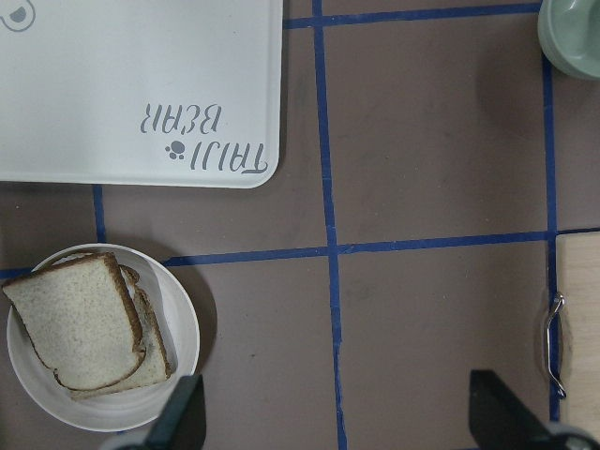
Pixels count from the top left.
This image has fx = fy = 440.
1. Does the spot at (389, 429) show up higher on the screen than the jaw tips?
no
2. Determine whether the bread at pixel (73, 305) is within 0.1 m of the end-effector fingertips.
no
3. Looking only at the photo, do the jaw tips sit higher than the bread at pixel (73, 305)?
no
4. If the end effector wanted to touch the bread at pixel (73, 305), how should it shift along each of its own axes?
0.237 m to the left, then 0.050 m down, then 0.263 m forward
